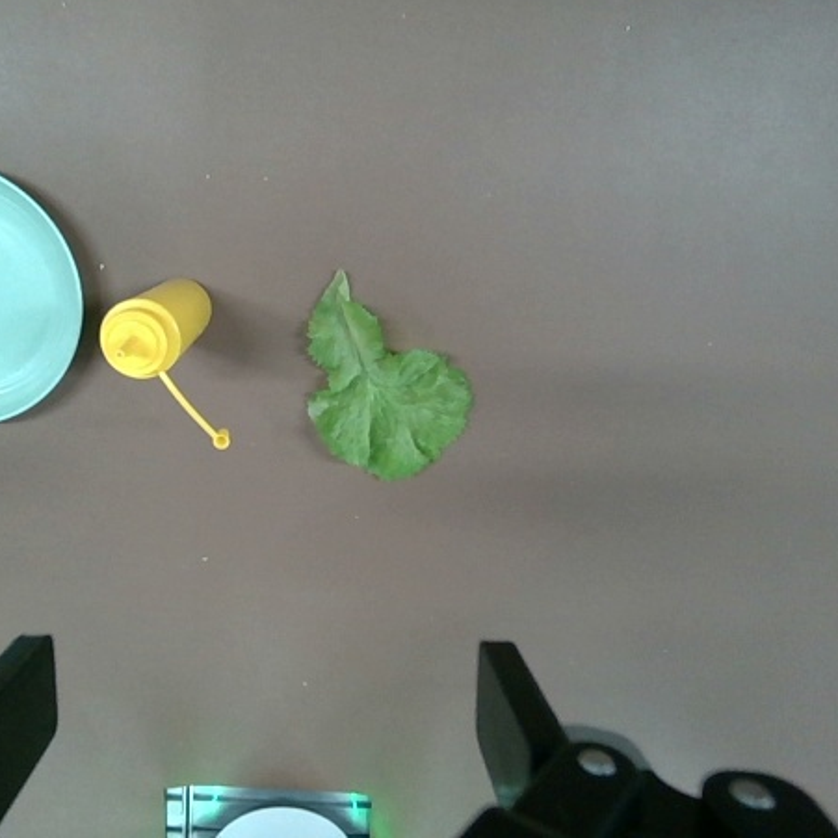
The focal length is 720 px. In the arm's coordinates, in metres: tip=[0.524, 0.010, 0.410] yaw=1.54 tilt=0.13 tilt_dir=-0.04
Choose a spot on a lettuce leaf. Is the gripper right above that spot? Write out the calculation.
Lettuce leaf: pixel (383, 394)
Going straight down, the gripper lands at: (301, 344)
Gap right in the picture ≈ 0.064 m
Gap up in the picture ≈ -0.039 m
Picture right, in the arm's axes = (cos(yaw), sin(yaw)) = (cos(1.54), sin(1.54)) = (0.031, 1.000)
Picture up, in the arm's axes = (-sin(yaw), cos(yaw)) = (-1.000, 0.031)
Move = gap right · picture right + gap up · picture up = 0.064 · (0.031, 1.000) + (-0.039) · (-1.000, 0.031) = (0.041, 0.063) m
Target = tip + move = (0.524, 0.010) + (0.041, 0.063) = (0.565, 0.073) m
Distance to move = √(0.041² + 0.063²) = 0.075 m
Lined up (within 0.02 m)? 0.075 ≥ 0.02, so no
